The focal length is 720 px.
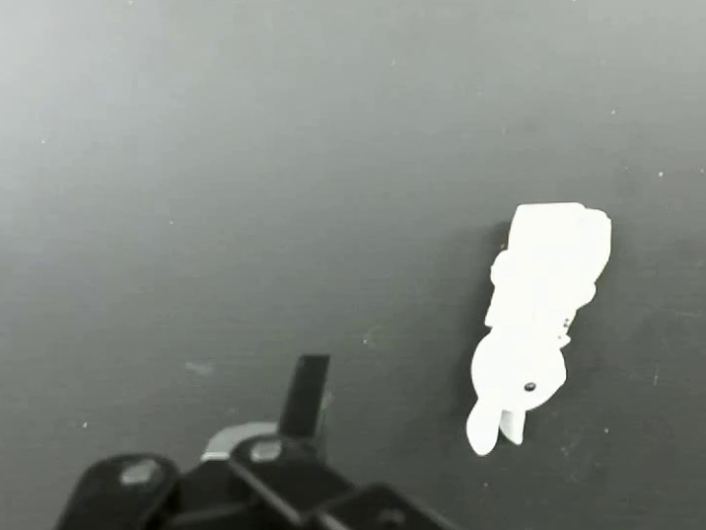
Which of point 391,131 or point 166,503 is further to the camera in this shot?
point 391,131

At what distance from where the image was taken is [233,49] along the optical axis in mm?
274

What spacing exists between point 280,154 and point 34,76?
94 millimetres

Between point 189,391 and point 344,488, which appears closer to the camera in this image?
point 344,488

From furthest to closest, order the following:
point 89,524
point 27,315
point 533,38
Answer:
point 27,315, point 533,38, point 89,524

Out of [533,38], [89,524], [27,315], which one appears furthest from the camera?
[27,315]

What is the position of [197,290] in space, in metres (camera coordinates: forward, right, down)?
(0.289, -0.061, 0.010)

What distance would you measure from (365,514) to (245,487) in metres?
0.03

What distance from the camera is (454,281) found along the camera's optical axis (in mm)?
285

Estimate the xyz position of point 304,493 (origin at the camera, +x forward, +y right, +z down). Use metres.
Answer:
(0.104, -0.007, 0.033)

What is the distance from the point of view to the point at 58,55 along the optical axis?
0.28 metres

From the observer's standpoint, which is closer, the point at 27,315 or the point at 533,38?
the point at 533,38

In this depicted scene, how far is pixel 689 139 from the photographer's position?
272 millimetres

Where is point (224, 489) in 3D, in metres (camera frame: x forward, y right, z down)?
(0.112, -0.020, 0.035)

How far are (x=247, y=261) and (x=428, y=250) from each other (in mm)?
71

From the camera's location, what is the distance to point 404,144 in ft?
0.91

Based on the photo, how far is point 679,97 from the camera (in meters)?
0.27

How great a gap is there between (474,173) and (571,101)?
0.146 ft

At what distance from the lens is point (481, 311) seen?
0.940 feet

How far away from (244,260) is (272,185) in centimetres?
3.1

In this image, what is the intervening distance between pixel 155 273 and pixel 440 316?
113 mm

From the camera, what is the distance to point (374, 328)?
0.948ft

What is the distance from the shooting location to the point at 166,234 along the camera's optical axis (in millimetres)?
286
